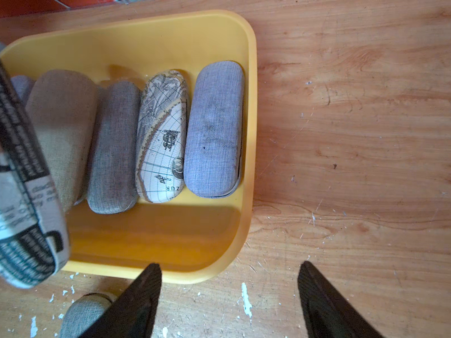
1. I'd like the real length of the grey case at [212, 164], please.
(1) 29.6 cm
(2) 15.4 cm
(2) 15.4 cm
